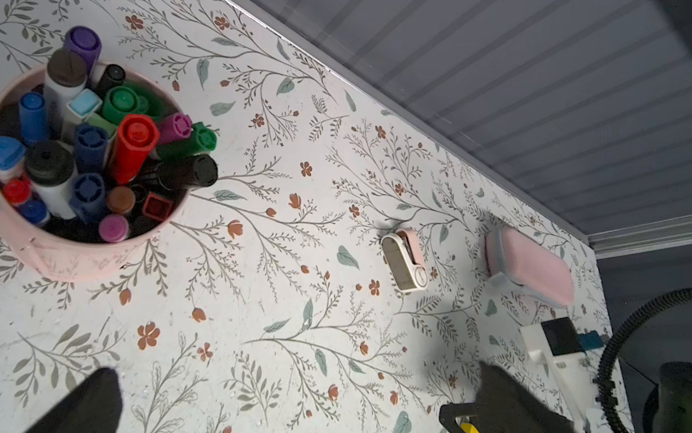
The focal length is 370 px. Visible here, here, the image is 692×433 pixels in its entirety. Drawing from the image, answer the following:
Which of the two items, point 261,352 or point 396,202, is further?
point 396,202

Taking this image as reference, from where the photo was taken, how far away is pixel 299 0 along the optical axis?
0.435 meters

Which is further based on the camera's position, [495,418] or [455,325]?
[455,325]

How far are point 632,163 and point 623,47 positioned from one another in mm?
255

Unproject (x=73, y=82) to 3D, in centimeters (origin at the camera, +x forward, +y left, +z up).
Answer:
(13.8, 11.6, 5.3)

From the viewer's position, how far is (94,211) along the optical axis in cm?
14.0

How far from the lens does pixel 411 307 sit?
1.486ft

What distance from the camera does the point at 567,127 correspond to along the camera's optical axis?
601mm

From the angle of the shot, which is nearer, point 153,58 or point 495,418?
point 495,418

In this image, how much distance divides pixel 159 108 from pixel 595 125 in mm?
621

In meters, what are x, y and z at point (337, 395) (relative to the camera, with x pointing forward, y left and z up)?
(0.359, 0.011, -0.152)

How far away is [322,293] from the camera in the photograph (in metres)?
0.375

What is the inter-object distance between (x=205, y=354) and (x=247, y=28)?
1.045 ft

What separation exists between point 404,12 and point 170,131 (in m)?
0.372

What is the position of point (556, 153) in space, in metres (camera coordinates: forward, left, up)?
(0.660, -0.343, 0.103)

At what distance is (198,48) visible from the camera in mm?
344

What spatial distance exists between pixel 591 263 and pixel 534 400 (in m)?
0.854

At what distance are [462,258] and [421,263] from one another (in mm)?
122

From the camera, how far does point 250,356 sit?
1.023 ft

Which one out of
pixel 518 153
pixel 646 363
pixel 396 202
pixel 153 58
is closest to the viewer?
pixel 153 58

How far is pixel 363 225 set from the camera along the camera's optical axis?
0.436 m

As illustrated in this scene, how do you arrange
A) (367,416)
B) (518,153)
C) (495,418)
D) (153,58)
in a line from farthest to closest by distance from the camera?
(518,153)
(367,416)
(153,58)
(495,418)

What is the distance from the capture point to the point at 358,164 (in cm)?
45.6
